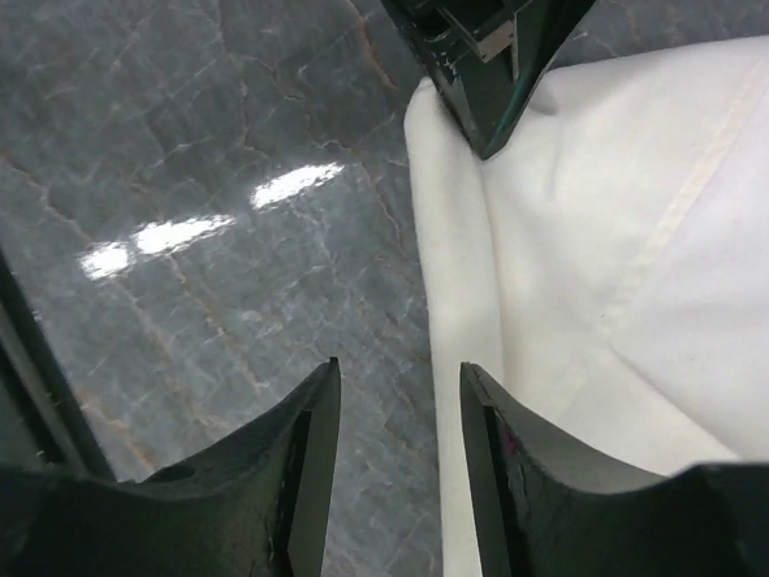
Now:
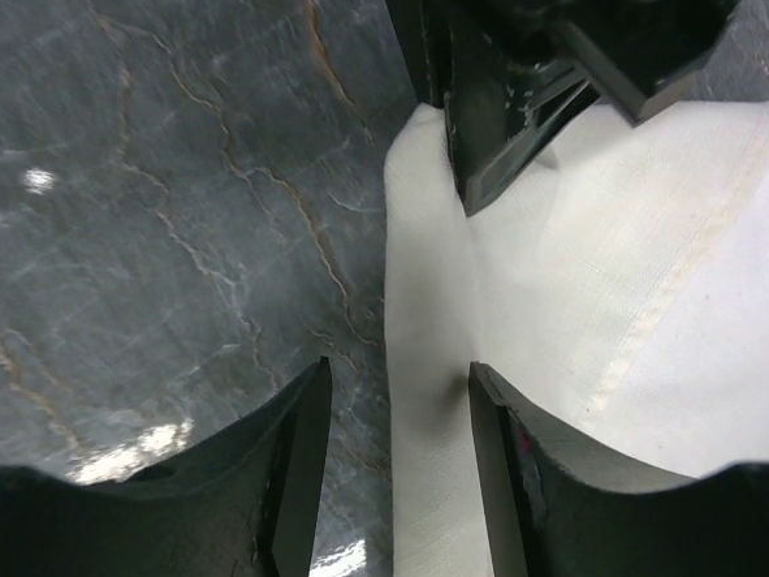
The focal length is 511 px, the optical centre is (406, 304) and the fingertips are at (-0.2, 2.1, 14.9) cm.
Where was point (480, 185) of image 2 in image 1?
[480, 135]
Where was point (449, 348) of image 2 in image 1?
[472, 279]
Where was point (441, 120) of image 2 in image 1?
[433, 87]
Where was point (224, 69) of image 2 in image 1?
[305, 75]
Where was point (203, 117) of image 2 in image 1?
[293, 109]
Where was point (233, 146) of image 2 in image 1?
[313, 127]
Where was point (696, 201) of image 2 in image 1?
[696, 129]
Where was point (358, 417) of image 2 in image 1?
[413, 323]
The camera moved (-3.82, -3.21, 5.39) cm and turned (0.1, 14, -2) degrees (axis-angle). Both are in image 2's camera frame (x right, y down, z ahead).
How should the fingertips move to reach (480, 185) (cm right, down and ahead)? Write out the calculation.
Same point in image 1: (480, 135)
Lens distortion: small
Corrected for the turn = (480, 135) rotated by (-0.1, -14, 2) degrees = (360, 138)
Parallax in x = 360 - 480 = -120 px
Pixels from centre = 360 - 406 = -46 px
Depth = (focal length * move right - pixels from centre * move ahead) / parallax = (511 * (-3.82) - (-46) * 5.39) / (-120) = (-1952.02 - (-247.94)) / (-120) = -1704.08 / (-120) = 14.2 cm
Right of the camera = (x - centre x) * depth / focal length = (480 - 406) * 14.2 / 511 = 2.1 cm
Down from the camera = (y - centre y) * depth / focal length = (185 - 304) * 14.2 / 511 = -3.3 cm
From the fingertips = (right, down, depth) - fingertips = (2.1, -3.3, 14.2) - (-0.2, 2.1, 14.9) = (2.3, -5.4, -0.7) cm
Would closing now pinch that exact spot? no
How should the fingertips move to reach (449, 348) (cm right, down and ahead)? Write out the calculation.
Same point in image 1: (472, 279)
Lens distortion: small
Corrected for the turn = (472, 279) rotated by (-0.1, -14, 2) degrees = (347, 280)
Parallax in x = 347 - 449 = -102 px
Pixels from centre = 347 - 406 = -59 px
Depth = (focal length * move right - pixels from centre * move ahead) / parallax = (511 * (-3.82) - (-59) * 5.39) / (-102) = (-1952.02 - (-318.01)) / (-102) = -1634.01 / (-102) = 16.0 cm
Right of the camera = (x - centre x) * depth / focal length = (449 - 406) * 16.0 / 511 = 1.3 cm
Down from the camera = (y - centre y) * depth / focal length = (348 - 304) * 16.0 / 511 = 1.4 cm
From the fingertips = (right, down, depth) - fingertips = (1.3, 1.4, 16.0) - (-0.2, 2.1, 14.9) = (1.5, -0.7, 1.1) cm
Would closing now pinch that exact spot? maybe
